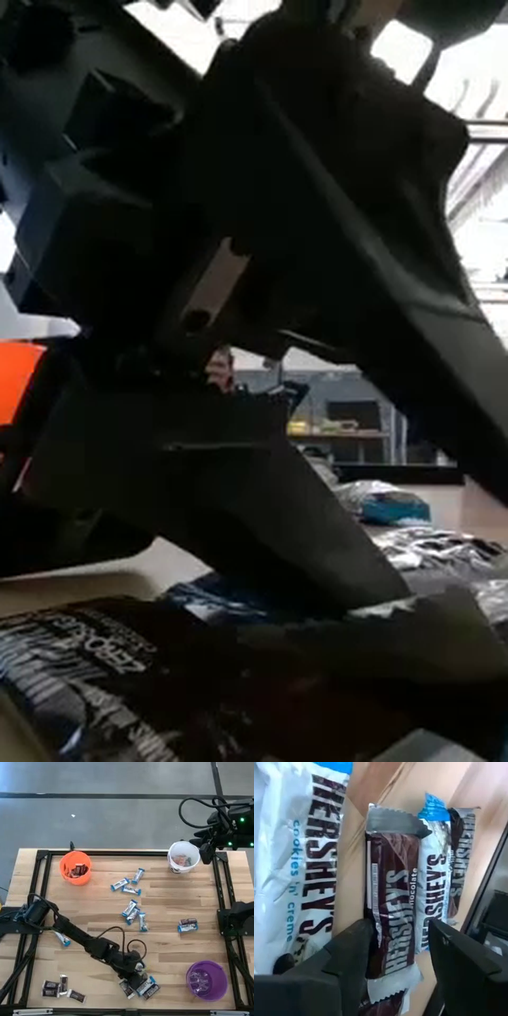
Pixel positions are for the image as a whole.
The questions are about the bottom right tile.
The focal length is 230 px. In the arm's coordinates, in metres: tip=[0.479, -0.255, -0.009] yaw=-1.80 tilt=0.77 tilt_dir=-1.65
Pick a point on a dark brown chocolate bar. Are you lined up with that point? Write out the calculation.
Dark brown chocolate bar: pixel (392, 911)
Spot straight below the gripper: (391, 927)
Gap right in the picture ~ 0.000 m
Gap up in the picture ~ 0.008 m
Picture right, in the arm's axes = (cos(yaw), sin(yaw)) = (cos(-1.80), sin(-1.80)) = (-0.227, -0.974)
Picture up, in the arm's axes = (-sin(yaw), cos(yaw)) = (0.974, -0.227)
Move = gap right * picture right + gap up * picture up = 0.000 * (-0.227, -0.974) + 0.008 * (0.974, -0.227) = (0.008, -0.002) m
Target = tip + move = (0.479, -0.255) + (0.008, -0.002) = (0.487, -0.257) m
Distance to move = sqrt(0.008**2 + (-0.002)**2) = 0.008 m
Lined up (within 0.02 m)? 0.008 < 0.02, so yes
